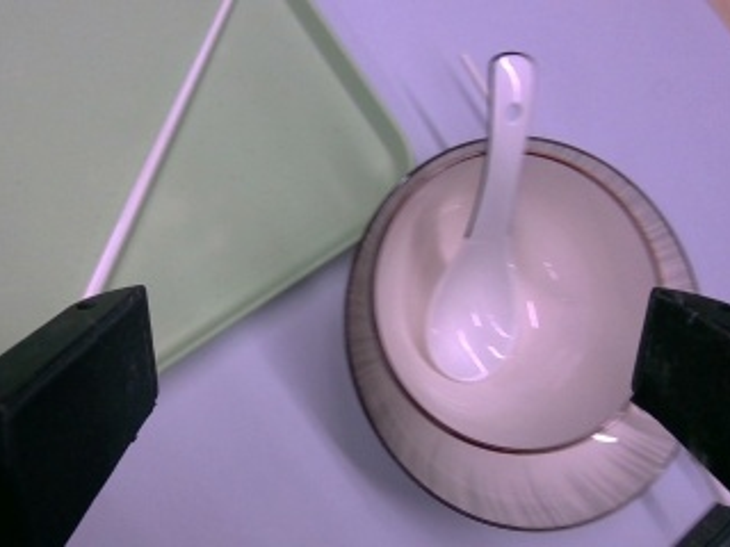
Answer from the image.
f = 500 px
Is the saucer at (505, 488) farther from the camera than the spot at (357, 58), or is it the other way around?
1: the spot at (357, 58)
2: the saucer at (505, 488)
1
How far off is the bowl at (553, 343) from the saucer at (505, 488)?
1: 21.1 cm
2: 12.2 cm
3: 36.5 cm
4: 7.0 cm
4
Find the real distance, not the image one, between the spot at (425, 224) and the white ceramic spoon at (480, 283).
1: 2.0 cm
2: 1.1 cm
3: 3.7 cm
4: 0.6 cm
3
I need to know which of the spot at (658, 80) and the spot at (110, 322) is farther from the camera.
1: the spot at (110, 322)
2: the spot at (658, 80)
2
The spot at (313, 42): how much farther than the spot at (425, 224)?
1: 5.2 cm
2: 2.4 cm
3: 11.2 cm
1
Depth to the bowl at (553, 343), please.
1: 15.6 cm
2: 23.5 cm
2
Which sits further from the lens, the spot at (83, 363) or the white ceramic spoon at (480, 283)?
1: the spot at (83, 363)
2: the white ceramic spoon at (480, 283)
2
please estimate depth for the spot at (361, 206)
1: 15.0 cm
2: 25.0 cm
2
